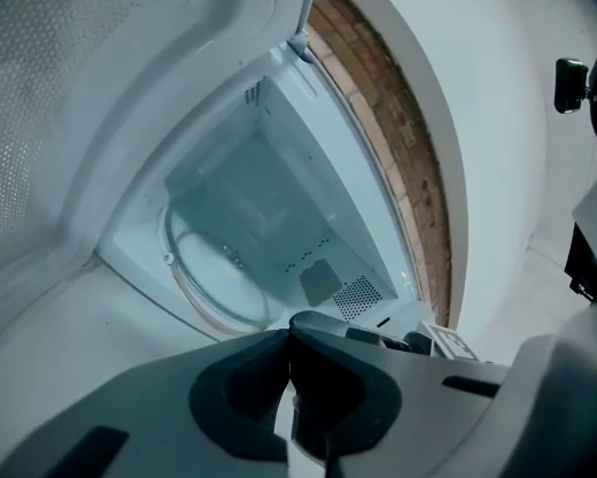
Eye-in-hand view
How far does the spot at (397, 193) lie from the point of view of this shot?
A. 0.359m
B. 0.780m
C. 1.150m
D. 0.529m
D
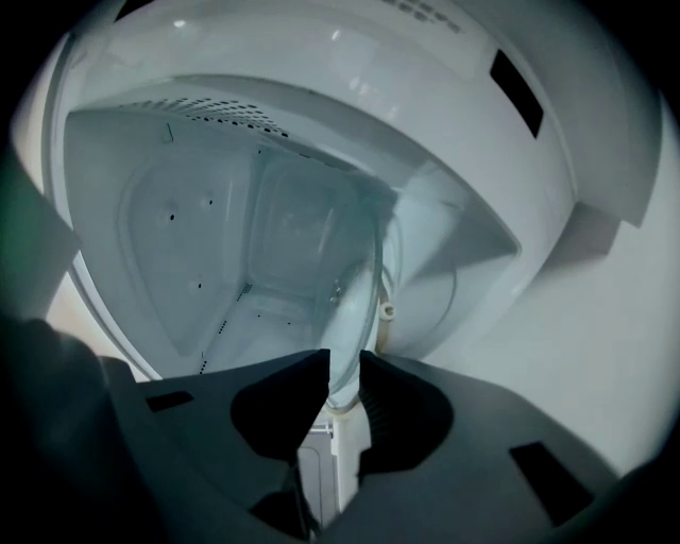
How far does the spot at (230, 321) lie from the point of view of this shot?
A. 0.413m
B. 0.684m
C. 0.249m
C
